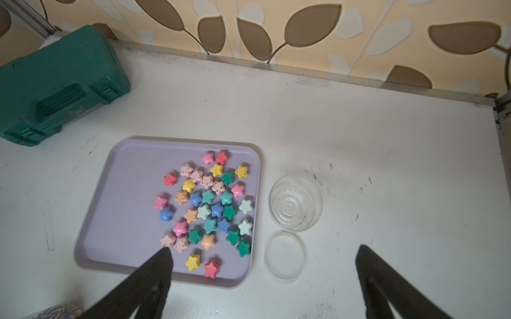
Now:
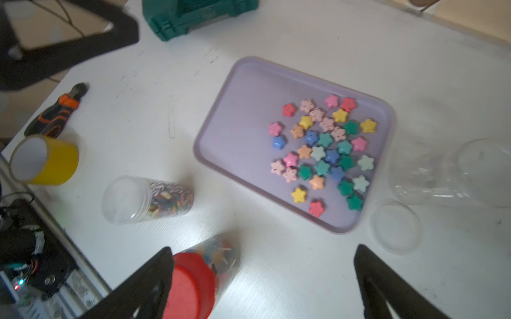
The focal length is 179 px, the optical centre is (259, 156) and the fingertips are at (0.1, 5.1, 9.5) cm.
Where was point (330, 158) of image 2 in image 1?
[216, 212]
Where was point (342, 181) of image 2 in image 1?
[228, 232]
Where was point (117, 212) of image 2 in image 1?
out of view
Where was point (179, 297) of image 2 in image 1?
out of view
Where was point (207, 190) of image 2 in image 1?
[96, 296]
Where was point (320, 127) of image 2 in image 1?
[202, 186]
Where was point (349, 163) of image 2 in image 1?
[231, 212]
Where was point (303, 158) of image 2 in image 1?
[190, 222]
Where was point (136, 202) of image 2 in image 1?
out of view
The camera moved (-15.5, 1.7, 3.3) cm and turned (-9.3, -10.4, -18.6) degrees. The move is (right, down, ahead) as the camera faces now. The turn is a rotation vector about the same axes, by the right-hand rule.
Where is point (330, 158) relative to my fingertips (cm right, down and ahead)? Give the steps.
In image 1: (216, 212)
Lens distortion: small
Without the rotation = (216, 212) rotated by (9.3, 10.4, 18.6) degrees = (240, 170)
Shift in x = 240 - 330 = -90 px
Pixels from centre = 240 - 259 = -19 px
Depth = (focal length * move right - pixels from centre * move ahead) / shift = (179 * (-15.5) - (-19) * 3.3) / (-90) = (-2774.5 - (-62.7)) / (-90) = -2711.8 / (-90) = 30.1 cm
Right of the camera = (x - centre x) * depth / focal length = (330 - 259) * 30.1 / 179 = 11.9 cm
Down from the camera = (y - centre y) * depth / focal length = (158 - 156) * 30.1 / 179 = 0.3 cm
From the fingertips = (right, down, depth) - fingertips = (11.9, 0.3, 30.1) - (0.1, 5.1, 9.5) = (11.8, -4.8, 20.6) cm
Between the fingers? no
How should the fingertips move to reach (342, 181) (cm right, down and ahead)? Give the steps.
In image 1: (228, 232)
Lens distortion: small
Without the rotation = (228, 232) rotated by (9.3, 10.4, 18.6) degrees = (245, 191)
Shift in x = 245 - 342 = -97 px
Pixels from centre = 245 - 259 = -14 px
Depth = (focal length * move right - pixels from centre * move ahead) / shift = (179 * (-15.5) - (-14) * 3.3) / (-97) = (-2774.5 - (-46.2)) / (-97) = -2728.3 / (-97) = 28.1 cm
Right of the camera ~ 12.9 cm
Down from the camera ~ 3.7 cm
From the fingertips = (right, down, depth) - fingertips = (12.9, 3.7, 28.1) - (0.1, 5.1, 9.5) = (12.8, -1.4, 18.6) cm
Between the fingers? no
